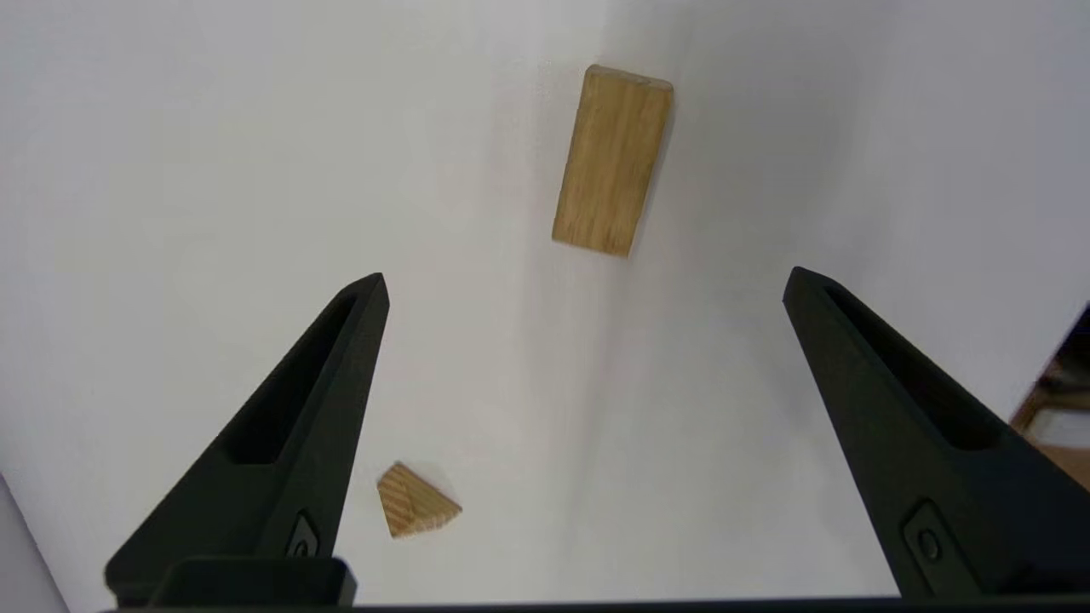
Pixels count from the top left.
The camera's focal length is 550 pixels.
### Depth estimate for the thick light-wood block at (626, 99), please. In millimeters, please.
Maybe 170 mm.

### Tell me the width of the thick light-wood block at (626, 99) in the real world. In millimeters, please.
Just about 28 mm.

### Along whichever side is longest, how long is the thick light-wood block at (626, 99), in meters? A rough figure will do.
Estimated 0.06 m.

